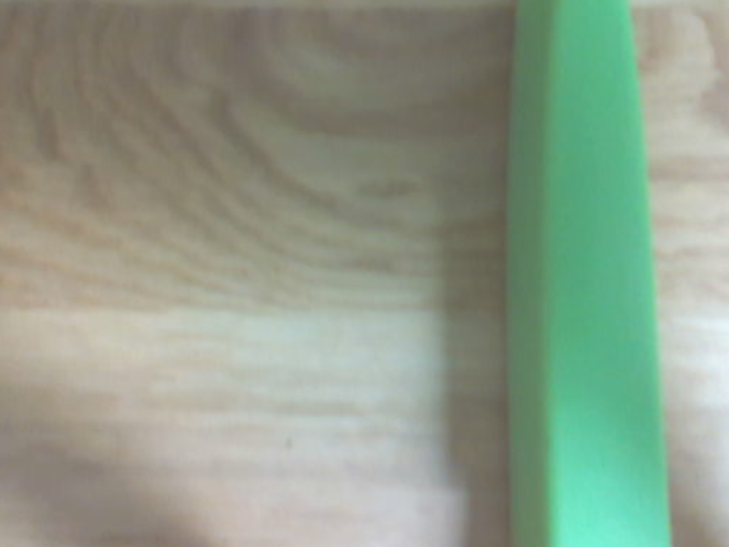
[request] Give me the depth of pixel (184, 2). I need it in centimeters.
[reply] 14.2
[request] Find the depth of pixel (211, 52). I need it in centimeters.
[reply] 14.2
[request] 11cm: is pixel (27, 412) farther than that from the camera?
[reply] Yep
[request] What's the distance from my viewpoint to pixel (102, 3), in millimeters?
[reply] 141
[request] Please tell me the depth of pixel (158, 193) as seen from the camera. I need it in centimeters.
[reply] 14.4
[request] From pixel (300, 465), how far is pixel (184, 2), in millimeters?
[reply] 79
